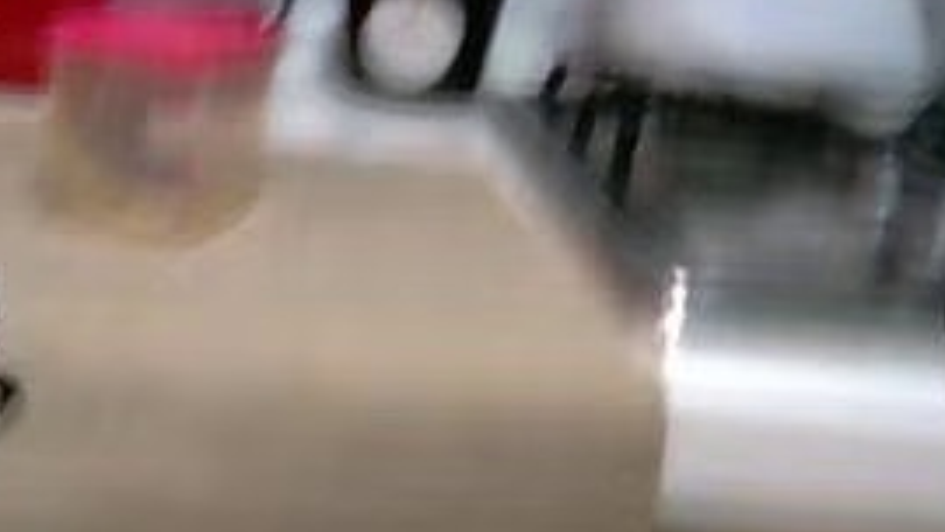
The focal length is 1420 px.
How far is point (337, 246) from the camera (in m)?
0.473
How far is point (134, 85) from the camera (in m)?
0.459
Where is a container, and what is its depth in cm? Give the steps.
Pixel: (155, 110)
Endpoints: (47, 110), (264, 128)
Apparent span = √((264 - 47)² + (128 - 110)²) = 218 px
Real span ≈ 7.6 cm
Depth = focal length × real span / apparent span = 1420 × 7.6 / 218 = 49.5 cm
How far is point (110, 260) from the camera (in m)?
0.425
